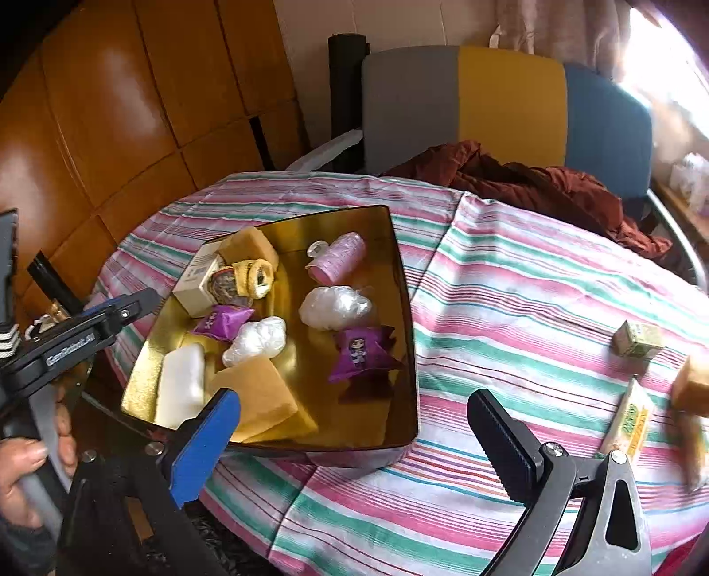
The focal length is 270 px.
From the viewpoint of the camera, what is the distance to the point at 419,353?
0.800ft

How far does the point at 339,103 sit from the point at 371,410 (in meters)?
1.18

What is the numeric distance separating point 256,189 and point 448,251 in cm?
49.7

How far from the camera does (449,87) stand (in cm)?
63.9

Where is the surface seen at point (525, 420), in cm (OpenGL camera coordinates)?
(14.0, -9.0, -17.5)

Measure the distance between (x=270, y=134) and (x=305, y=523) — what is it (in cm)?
139.8

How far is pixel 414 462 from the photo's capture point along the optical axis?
17.2 centimetres

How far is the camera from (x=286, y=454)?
156 mm

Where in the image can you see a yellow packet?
(631, 420)

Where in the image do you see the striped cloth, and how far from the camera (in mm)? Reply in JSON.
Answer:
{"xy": [509, 288], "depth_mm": 266}

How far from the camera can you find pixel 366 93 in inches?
31.06

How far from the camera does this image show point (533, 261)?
0.29 m

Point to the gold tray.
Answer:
[406, 310]

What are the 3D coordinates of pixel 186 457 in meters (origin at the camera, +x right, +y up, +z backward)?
(-0.051, -0.045, -0.063)

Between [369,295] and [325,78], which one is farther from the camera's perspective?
[325,78]

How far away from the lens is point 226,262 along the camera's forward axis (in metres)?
0.32

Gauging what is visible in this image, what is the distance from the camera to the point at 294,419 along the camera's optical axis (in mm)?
213

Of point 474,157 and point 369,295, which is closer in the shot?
point 369,295

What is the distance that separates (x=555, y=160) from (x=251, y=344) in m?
0.98

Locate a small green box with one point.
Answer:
[638, 340]

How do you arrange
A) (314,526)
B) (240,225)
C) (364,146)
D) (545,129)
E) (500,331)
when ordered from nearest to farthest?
(314,526), (500,331), (240,225), (545,129), (364,146)
